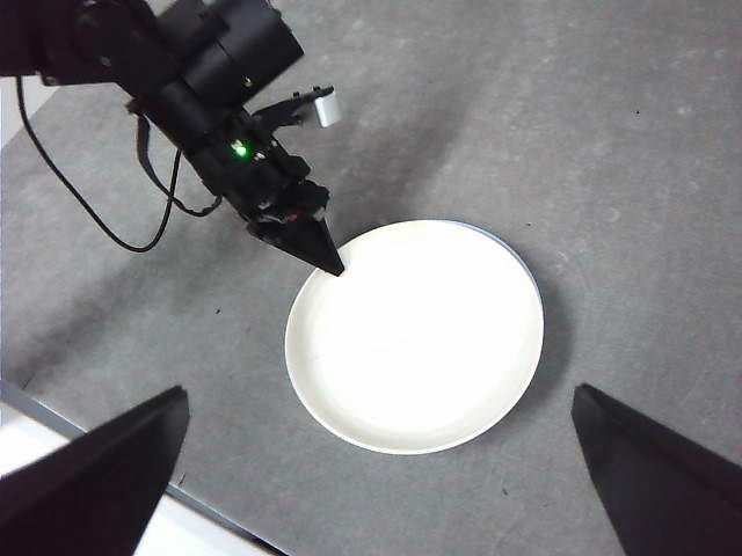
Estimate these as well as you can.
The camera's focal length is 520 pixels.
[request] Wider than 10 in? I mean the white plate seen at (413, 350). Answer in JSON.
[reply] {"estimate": false}
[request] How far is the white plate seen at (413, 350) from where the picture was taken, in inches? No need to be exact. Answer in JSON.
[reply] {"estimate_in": 18}
